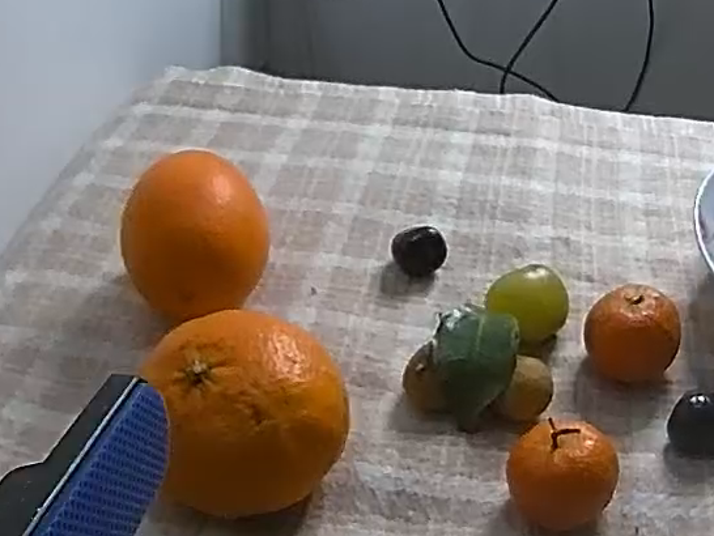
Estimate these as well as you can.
Relative to the leaf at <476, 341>, is steering to the right a move away from or toward it?
Answer: Toward.
From the viewpoint of someone looking back toward the camera, is the leaf on their left or right?
Answer: Left.
Should a person facing the camera turn right to look at the green fruit at <527, 294>?
Answer: No.
Splitting the photo down the middle, which half would be wrong to throw away if the green fruit at <527, 294> is needed, right or left?
Answer: Right.
